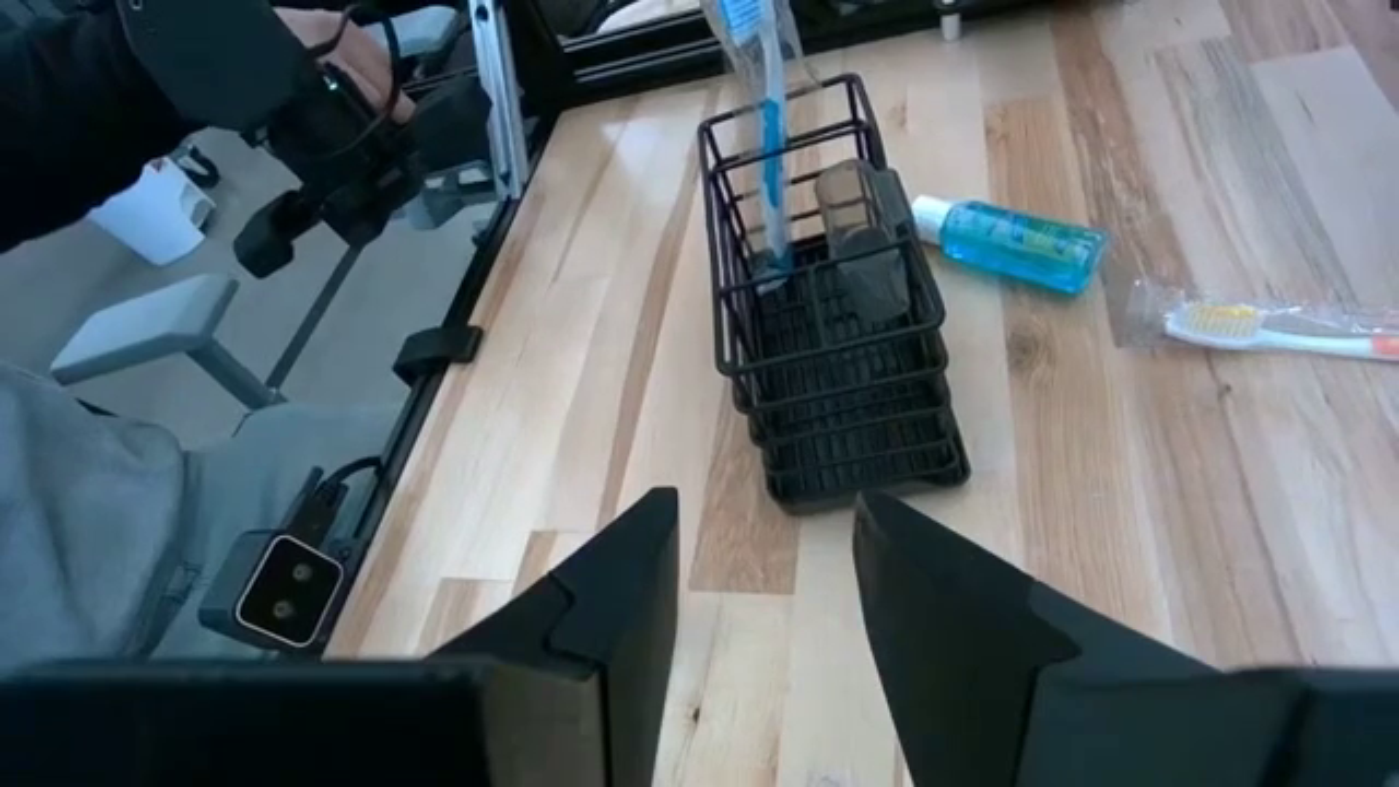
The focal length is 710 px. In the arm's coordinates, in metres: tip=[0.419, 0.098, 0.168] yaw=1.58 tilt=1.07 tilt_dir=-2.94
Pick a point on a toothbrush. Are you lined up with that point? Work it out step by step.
Toothbrush: pixel (1212, 326)
Where the gripper would land if lowered straight down: (898, 763)
Offset right in the picture ≈ 0.149 m
Offset up in the picture ≈ 0.145 m
Picture right, in the arm's axes = (cos(yaw), sin(yaw)) = (cos(1.58), sin(1.58)) = (-0.009, 1.000)
Picture up, in the arm's axes = (-sin(yaw), cos(yaw)) = (-1.000, -0.009)
Move = offset right × picture right + offset up × picture up = 0.149 × (-0.009, 1.000) + 0.145 × (-1.000, -0.009) = (-0.146, 0.148) m
Target = tip + move = (0.419, 0.098) + (-0.146, 0.148) = (0.273, 0.246) m
Length of the move = √((-0.146)² + 0.148²) = 0.208 m
Lined up (within 0.02 m)? 0.208 ≥ 0.02, so no
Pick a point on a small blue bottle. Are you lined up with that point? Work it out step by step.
Small blue bottle: pixel (1037, 250)
Where the gripper would land if lowered straight down: (898, 763)
Offset right in the picture ≈ 0.099 m
Offset up in the picture ≈ 0.202 m
Picture right, in the arm's axes = (cos(yaw), sin(yaw)) = (cos(1.58), sin(1.58)) = (-0.009, 1.000)
Picture up, in the arm's axes = (-sin(yaw), cos(yaw)) = (-1.000, -0.009)
Move = offset right × picture right + offset up × picture up = 0.099 × (-0.009, 1.000) + 0.202 × (-1.000, -0.009) = (-0.203, 0.097) m
Target = tip + move = (0.419, 0.098) + (-0.203, 0.097) = (0.216, 0.195) m
Length of the move = √((-0.203)² + 0.097²) = 0.225 m
Lined up (within 0.02 m)? 0.225 ≥ 0.02, so no
